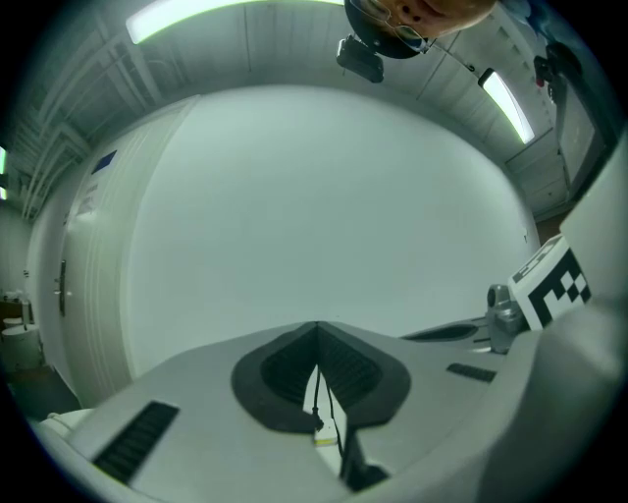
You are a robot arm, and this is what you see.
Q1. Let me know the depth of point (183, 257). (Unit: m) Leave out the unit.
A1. 0.291

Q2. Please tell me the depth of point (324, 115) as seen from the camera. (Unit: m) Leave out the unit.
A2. 0.465

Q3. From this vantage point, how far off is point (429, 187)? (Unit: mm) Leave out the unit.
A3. 452

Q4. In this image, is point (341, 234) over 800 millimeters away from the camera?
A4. No.

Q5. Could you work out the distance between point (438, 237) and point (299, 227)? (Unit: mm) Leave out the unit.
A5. 443

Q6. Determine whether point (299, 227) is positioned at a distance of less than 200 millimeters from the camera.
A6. No.

